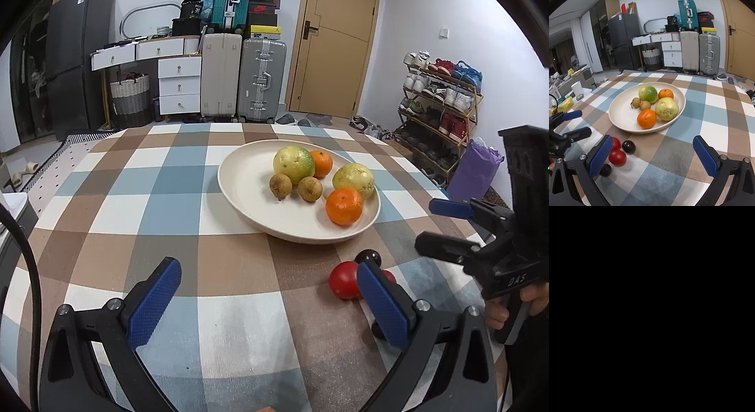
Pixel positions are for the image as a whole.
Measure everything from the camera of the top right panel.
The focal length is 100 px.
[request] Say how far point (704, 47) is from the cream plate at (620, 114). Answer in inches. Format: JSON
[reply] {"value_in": 62.0}
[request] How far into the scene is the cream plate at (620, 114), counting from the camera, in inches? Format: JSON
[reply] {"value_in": 9.9}
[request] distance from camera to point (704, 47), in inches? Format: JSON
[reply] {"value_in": 46.1}
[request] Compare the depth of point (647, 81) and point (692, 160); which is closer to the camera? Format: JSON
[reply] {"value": "point (692, 160)"}
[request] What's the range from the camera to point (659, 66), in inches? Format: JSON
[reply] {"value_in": 73.5}
